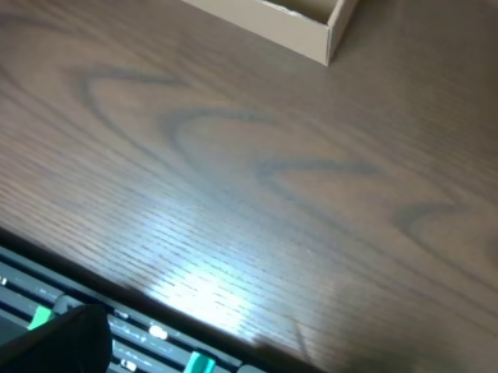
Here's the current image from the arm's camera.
**Find: distance between gripper tips and the box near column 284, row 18. No need to be exact.**
roughly 10 in

